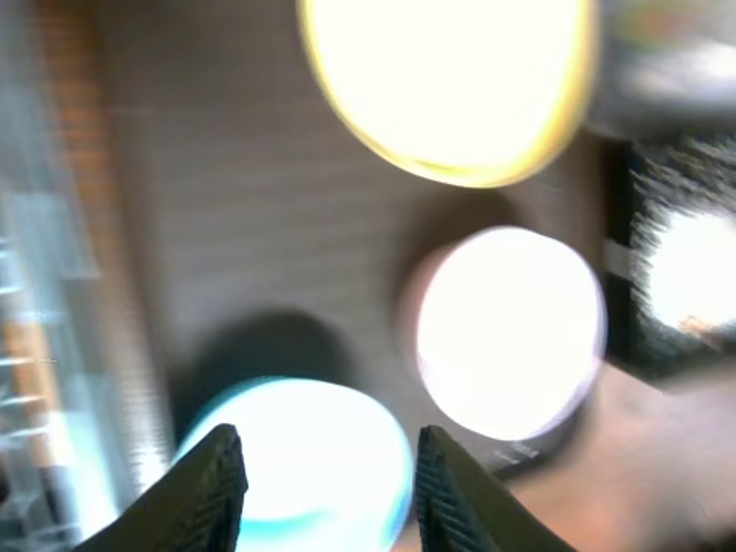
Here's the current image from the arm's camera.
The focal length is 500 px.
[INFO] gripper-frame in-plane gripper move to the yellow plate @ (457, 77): 3.3 inches right, 1.9 inches up
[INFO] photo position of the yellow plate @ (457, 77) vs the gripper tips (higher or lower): higher
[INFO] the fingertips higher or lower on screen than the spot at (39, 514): higher
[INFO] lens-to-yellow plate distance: 12.0 inches
